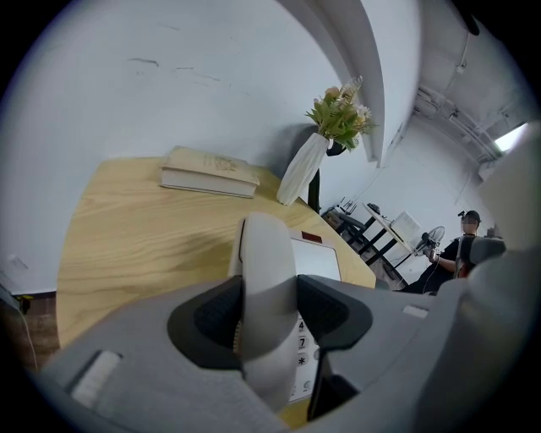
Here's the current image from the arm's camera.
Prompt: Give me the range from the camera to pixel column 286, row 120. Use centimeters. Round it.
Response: Approximately 47 cm

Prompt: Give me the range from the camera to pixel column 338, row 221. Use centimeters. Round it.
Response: Approximately 189 cm

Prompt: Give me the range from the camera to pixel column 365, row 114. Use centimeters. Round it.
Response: Approximately 23 cm

